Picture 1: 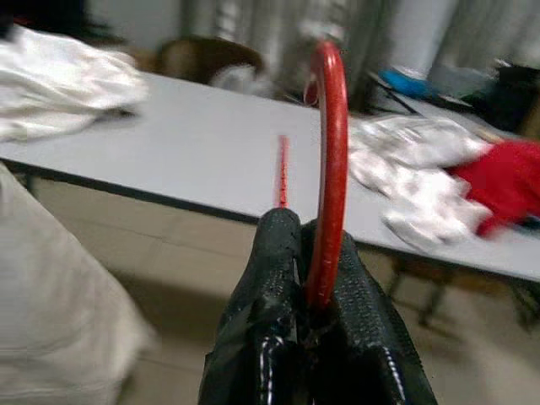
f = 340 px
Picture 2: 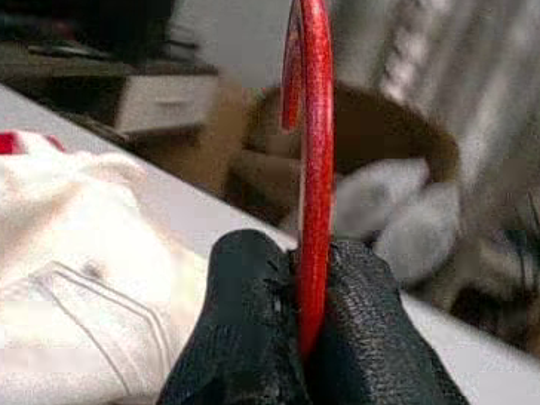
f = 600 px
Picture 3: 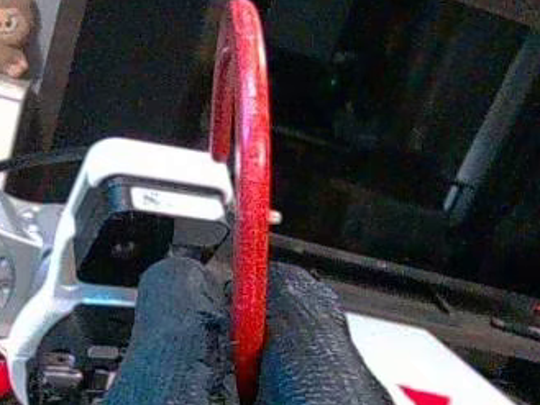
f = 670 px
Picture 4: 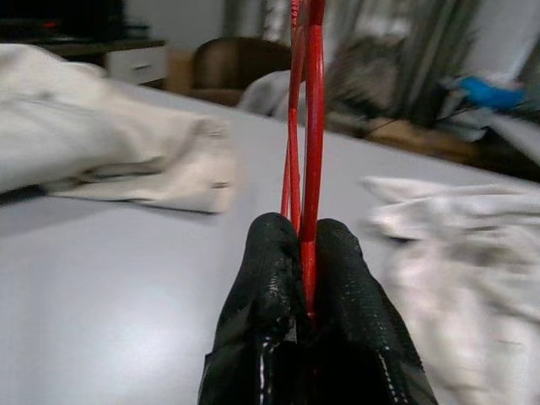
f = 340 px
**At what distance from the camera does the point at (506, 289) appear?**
The depth of the point at (506, 289) is 11.6 inches.

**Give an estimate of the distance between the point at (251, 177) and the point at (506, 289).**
The point at (251, 177) and the point at (506, 289) are 12.6 inches apart.

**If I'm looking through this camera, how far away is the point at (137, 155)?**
The depth at the point at (137, 155) is 15.4 inches.

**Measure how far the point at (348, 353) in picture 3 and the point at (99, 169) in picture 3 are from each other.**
Between the point at (348, 353) in picture 3 and the point at (99, 169) in picture 3, the distance is 5.8 inches.

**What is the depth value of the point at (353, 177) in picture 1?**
The distance from the camera to the point at (353, 177) in picture 1 is 23.0 inches.

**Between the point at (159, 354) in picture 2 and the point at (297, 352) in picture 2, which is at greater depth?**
Of the point at (159, 354) in picture 2 and the point at (297, 352) in picture 2, the more remote from the camera is the point at (159, 354) in picture 2.

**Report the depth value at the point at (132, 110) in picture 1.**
The distance between the lens and the point at (132, 110) in picture 1 is 26.1 inches.

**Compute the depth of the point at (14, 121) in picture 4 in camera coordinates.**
The point at (14, 121) in picture 4 sits 12.8 inches from the camera.

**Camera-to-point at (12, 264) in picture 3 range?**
The point at (12, 264) in picture 3 lies at roughly 10.5 inches from the camera.

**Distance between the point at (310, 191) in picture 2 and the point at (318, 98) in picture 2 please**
The distance of the point at (310, 191) in picture 2 from the point at (318, 98) in picture 2 is about 0.4 inches.

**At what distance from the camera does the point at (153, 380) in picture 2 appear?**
The point at (153, 380) in picture 2 appears at a camera distance of 14.2 inches.

